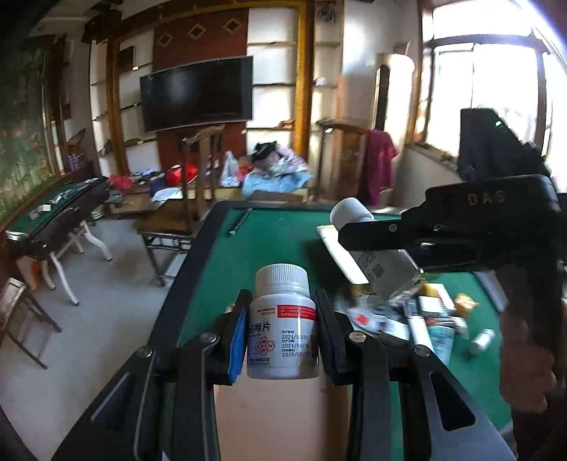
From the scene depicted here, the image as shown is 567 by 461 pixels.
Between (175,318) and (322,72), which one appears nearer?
(175,318)

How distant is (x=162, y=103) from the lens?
168.4 centimetres

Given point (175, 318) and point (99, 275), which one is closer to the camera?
point (175, 318)

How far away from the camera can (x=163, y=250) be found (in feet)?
5.202

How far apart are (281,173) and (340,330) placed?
75.49 inches

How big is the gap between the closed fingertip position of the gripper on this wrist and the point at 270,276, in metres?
0.029

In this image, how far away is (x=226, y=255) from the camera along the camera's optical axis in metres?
0.551

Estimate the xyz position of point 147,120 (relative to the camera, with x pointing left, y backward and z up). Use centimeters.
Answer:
(147.1, -177.3, 128.3)

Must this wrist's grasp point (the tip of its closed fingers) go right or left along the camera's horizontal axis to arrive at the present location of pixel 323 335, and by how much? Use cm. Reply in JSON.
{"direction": "right", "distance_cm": 1.8}

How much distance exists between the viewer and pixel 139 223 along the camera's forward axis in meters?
1.996

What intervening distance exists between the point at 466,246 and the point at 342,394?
303 millimetres

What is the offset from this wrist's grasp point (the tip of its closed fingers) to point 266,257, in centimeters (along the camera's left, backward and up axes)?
(4.0, -41.9, -1.3)

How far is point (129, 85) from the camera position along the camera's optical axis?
156.5 cm

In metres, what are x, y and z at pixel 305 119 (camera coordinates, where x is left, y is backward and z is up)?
(-0.225, -1.947, 1.190)

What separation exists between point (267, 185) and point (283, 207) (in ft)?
3.930

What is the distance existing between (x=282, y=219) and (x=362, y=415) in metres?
0.668

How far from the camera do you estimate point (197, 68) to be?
1512 mm

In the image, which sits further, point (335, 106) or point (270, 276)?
point (335, 106)

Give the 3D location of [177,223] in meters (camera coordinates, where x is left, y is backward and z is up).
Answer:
(0.608, -1.159, 0.085)

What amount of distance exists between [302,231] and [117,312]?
138.8 cm

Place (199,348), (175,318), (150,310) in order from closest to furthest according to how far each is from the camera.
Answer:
(199,348) < (175,318) < (150,310)

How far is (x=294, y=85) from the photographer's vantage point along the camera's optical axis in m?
1.783

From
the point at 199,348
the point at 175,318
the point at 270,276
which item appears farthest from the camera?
the point at 175,318

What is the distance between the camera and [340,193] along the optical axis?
1408mm

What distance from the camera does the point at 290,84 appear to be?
69.82 inches

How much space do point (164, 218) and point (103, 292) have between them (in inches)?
33.76

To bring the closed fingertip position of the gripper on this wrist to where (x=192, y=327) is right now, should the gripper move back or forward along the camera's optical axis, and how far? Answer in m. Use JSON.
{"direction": "forward", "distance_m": 0.239}
